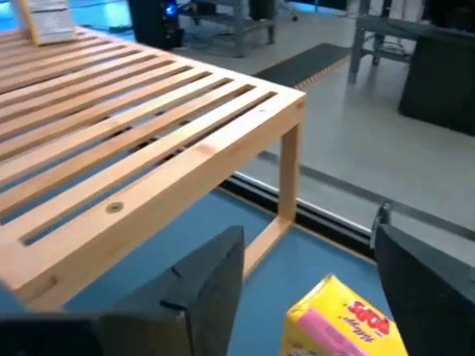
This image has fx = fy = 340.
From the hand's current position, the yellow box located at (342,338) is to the right.
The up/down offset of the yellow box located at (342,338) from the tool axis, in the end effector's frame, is 86 mm down.
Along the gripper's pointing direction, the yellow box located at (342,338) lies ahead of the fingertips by 47 mm.
